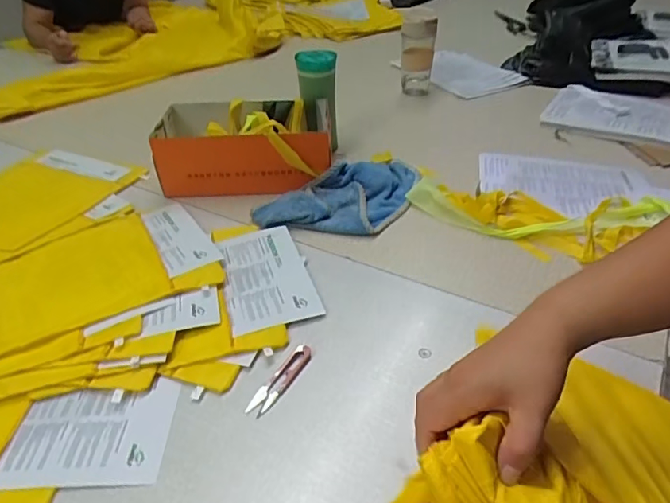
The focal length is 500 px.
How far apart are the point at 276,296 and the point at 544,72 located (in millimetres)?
1235

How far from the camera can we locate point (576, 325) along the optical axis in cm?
34.1

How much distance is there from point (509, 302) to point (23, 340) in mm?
620

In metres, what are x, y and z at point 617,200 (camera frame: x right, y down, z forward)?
(0.474, -0.086, 0.830)

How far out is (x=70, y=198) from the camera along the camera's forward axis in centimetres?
89.9

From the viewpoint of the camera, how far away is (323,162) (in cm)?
86.0

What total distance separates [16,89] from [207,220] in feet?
2.340

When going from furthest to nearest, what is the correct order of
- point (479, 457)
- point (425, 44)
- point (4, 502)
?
point (425, 44) → point (4, 502) → point (479, 457)

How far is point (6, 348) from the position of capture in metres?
0.606

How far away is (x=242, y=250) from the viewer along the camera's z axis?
752 mm

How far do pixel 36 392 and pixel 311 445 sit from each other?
316 mm

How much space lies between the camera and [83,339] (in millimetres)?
601

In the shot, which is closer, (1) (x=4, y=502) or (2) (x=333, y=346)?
(1) (x=4, y=502)

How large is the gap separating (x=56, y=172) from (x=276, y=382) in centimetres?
65.5

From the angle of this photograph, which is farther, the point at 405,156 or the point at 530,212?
the point at 405,156

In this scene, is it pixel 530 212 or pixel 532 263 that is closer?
pixel 532 263

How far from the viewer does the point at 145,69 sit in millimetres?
1419

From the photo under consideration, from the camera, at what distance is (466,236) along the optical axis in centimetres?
79.6

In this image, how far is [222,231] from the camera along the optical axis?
0.799 meters

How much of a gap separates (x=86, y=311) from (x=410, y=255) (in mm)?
457

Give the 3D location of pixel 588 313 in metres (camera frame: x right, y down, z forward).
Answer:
(0.177, 0.043, 0.345)

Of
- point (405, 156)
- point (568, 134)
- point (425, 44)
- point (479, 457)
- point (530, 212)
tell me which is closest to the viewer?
point (479, 457)

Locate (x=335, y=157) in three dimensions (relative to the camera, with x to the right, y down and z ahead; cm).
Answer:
(0.2, -18.7, 99.8)
